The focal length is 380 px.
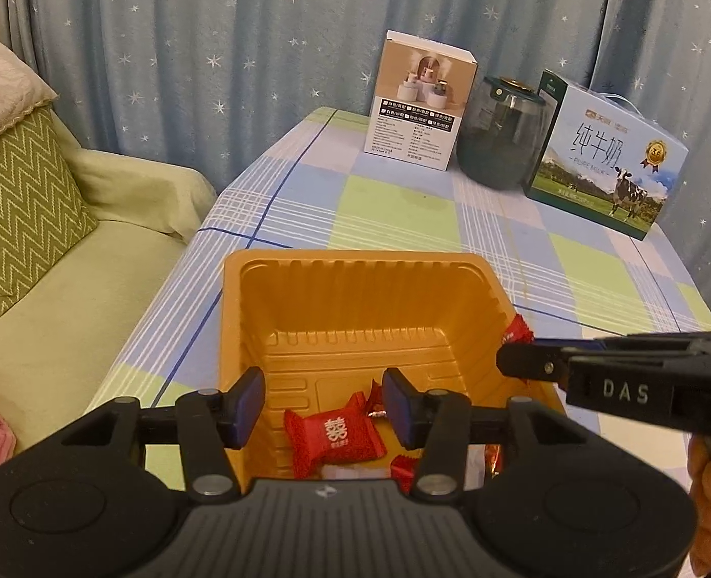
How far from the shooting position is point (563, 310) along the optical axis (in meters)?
0.390

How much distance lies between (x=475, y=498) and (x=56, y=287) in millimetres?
913

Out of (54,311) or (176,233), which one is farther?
(176,233)

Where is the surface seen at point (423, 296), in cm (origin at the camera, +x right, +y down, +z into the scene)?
(5.7, 0.7, 31.7)

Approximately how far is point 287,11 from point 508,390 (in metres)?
0.762

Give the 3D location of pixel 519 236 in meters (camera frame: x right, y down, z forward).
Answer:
(0.221, -0.068, 0.477)

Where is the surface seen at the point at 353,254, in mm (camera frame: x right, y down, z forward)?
(-1, -26, 290)

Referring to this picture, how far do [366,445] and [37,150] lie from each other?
915 millimetres

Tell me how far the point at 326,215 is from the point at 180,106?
67.6 cm

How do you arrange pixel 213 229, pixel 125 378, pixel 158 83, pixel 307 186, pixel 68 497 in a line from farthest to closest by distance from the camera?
pixel 158 83, pixel 307 186, pixel 213 229, pixel 125 378, pixel 68 497

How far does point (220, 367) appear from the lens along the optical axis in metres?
0.202

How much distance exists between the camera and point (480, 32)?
625 mm

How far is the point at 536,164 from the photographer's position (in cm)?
53.9

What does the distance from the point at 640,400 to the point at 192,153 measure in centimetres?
104.0

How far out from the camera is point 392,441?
251mm

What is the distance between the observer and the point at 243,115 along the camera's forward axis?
2.605 feet

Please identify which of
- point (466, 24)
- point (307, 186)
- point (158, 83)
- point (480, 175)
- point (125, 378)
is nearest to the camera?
point (125, 378)

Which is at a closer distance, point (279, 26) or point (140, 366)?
point (140, 366)

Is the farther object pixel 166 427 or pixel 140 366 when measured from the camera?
pixel 140 366

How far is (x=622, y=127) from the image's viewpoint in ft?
1.486

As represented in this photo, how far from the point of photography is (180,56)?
71.2 centimetres

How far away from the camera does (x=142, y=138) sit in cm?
86.7

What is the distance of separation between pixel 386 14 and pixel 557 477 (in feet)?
2.504
